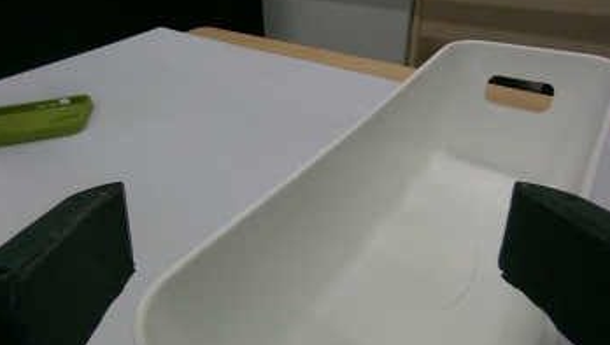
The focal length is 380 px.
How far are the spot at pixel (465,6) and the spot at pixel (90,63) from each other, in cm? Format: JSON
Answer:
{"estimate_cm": 127.0}
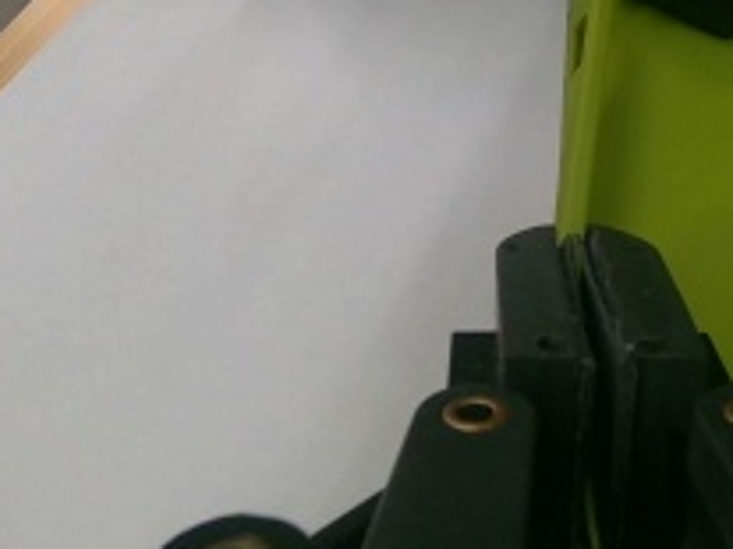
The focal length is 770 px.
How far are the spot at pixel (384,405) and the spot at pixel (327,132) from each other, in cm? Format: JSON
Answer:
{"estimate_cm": 12.2}
